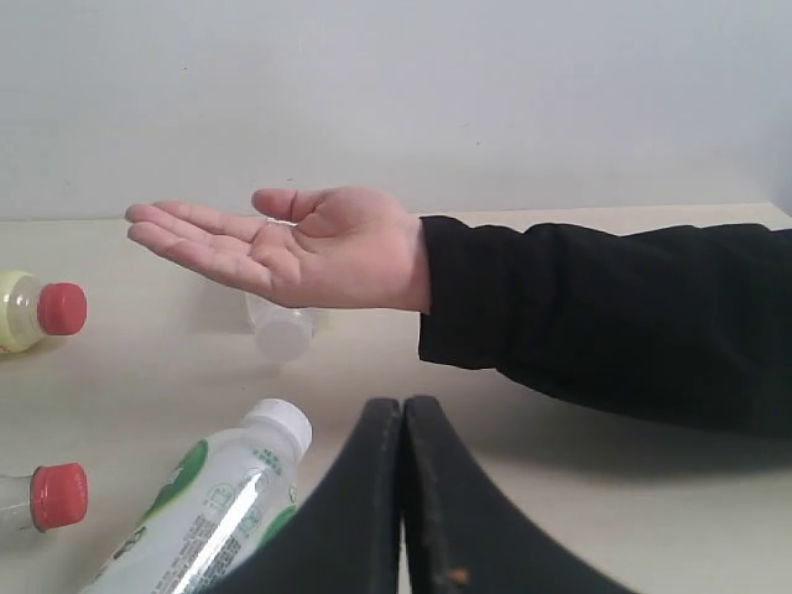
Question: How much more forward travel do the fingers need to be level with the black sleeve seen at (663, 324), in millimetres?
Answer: 180 mm

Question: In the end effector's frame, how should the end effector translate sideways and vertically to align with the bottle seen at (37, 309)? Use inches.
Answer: Left 10.5 in, down 4.5 in

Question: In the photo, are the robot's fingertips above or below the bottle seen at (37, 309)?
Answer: Below

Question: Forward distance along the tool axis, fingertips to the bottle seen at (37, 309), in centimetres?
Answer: 32.6 cm

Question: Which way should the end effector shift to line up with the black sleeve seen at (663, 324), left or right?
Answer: Right

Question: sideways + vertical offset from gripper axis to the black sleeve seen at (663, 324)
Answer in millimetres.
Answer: Right 137 mm, down 60 mm

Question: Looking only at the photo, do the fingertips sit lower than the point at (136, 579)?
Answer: No

